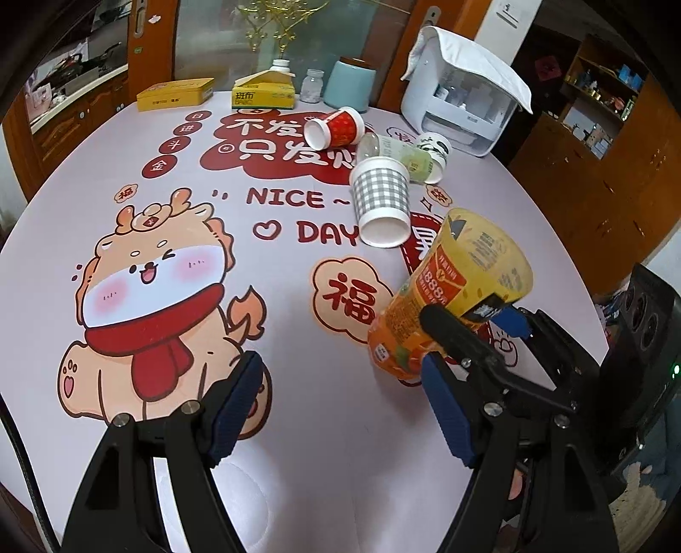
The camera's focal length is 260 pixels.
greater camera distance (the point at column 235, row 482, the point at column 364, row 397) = point at column 364, row 397
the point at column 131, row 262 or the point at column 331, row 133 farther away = point at column 331, row 133
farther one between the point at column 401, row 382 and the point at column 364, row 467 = point at column 401, row 382
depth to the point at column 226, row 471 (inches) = 5.4
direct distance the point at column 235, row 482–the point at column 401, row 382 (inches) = 6.1
